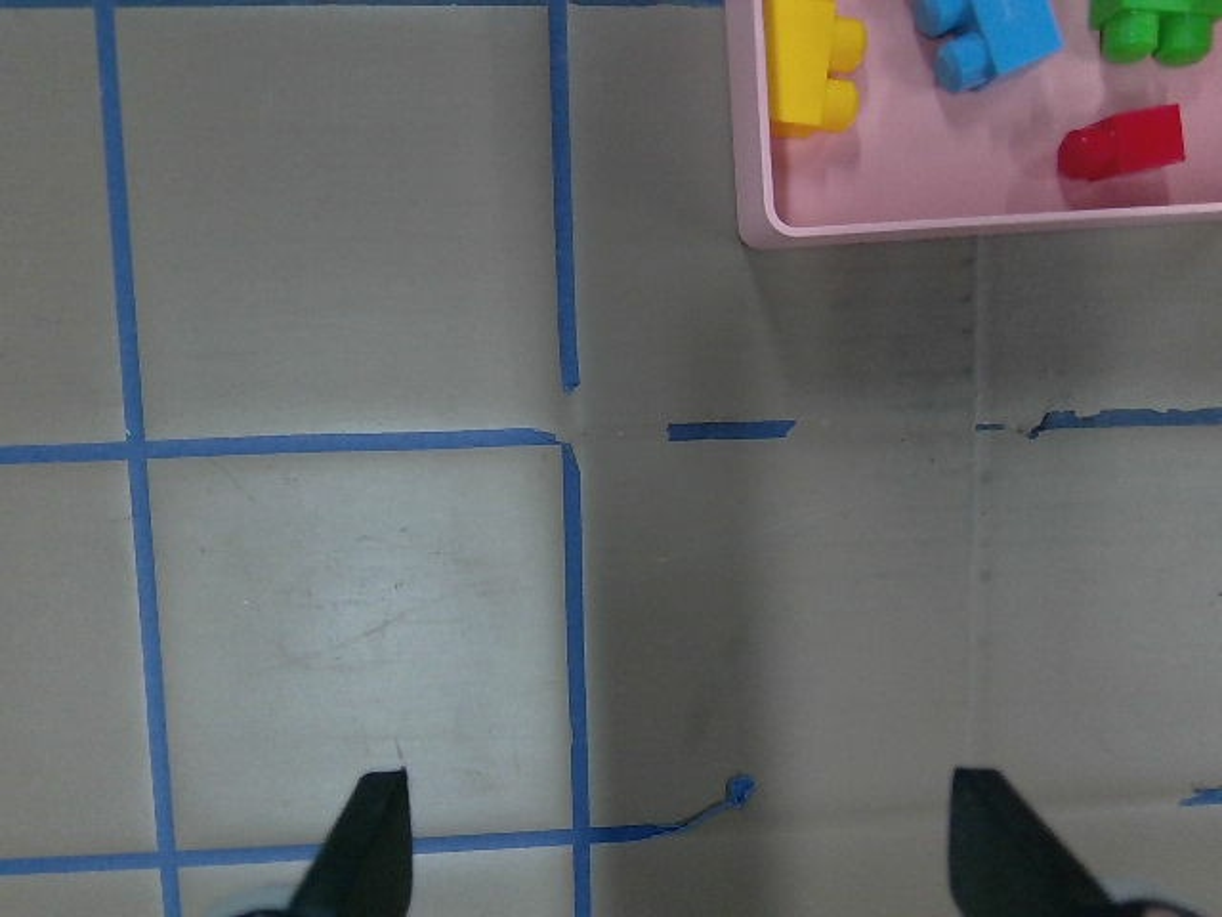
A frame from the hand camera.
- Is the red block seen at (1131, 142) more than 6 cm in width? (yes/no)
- No
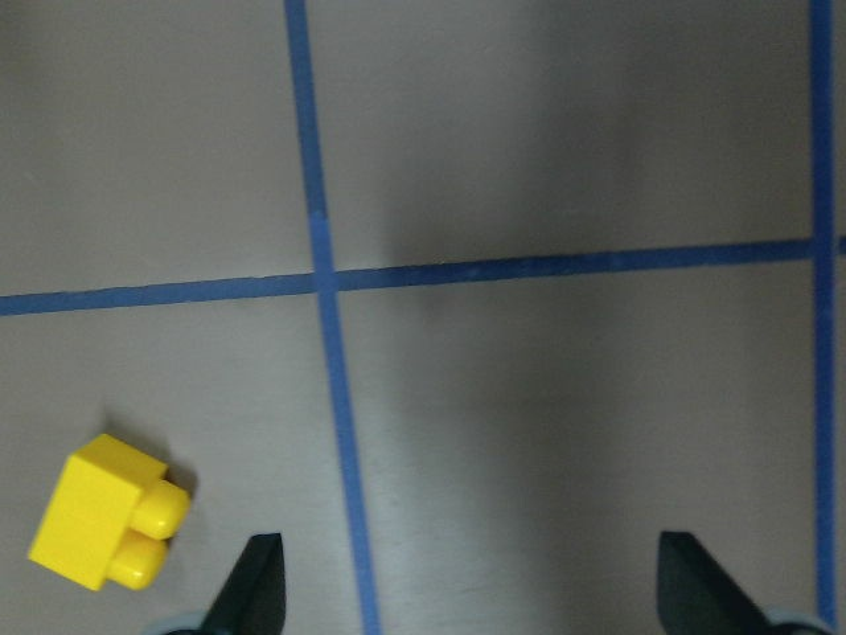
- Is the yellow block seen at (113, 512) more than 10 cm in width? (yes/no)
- No
